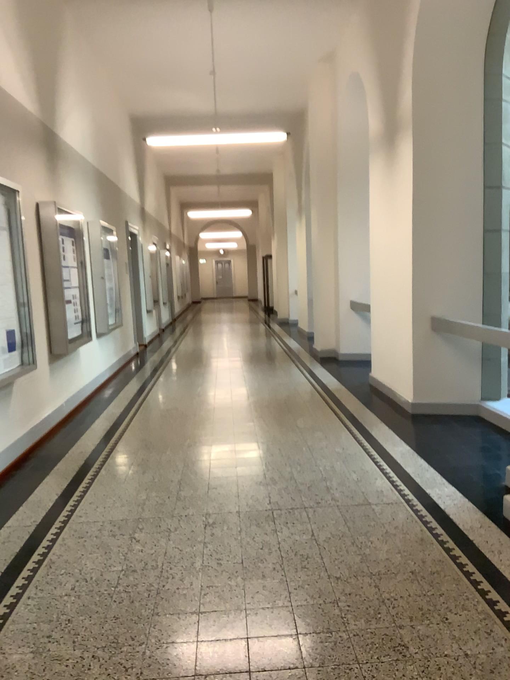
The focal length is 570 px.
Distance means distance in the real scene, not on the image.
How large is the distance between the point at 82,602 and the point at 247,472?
5.60ft

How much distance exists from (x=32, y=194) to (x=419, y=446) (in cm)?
374

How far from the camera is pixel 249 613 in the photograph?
2.41 m

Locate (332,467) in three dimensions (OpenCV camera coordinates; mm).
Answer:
(547, 933, 4098)

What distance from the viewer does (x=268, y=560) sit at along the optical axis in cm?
284

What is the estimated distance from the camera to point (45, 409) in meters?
4.93

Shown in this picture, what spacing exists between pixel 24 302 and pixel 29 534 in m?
2.05

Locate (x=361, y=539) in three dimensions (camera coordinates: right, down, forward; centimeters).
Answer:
(56, 107, 302)

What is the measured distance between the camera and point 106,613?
245cm

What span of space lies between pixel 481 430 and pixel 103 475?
3043mm

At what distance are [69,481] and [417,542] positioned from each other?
244 cm

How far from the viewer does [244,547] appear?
2.98 m

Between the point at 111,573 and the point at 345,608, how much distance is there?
3.73 ft

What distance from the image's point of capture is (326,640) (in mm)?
2219

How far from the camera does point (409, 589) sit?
2527 mm

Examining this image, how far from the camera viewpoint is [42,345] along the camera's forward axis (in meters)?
4.88

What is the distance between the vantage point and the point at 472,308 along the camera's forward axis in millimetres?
4777

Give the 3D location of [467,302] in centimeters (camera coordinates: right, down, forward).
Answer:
(178, -30, 480)
